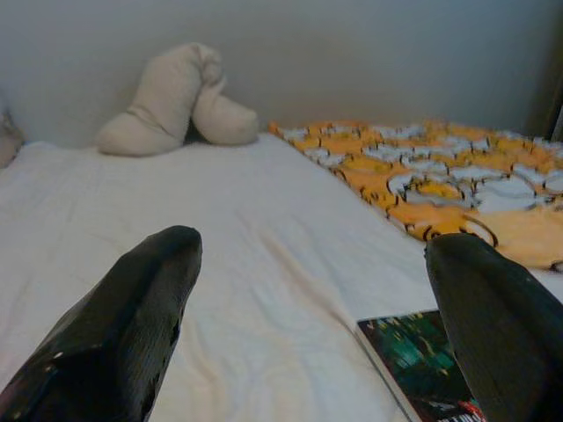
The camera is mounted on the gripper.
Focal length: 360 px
is the camera less than 150 cm away from the beige cushion near column 171, row 101

yes

is the camera less than 23 cm away from pixel column 187, row 340

no

is the camera less than 100 cm away from pixel column 309, row 265

yes

is the camera less than 22 cm away from pixel column 337, row 394

no

is the camera less than 40 cm away from pixel column 105, row 172

no

is the camera less than 20 cm away from pixel column 292, row 338

no

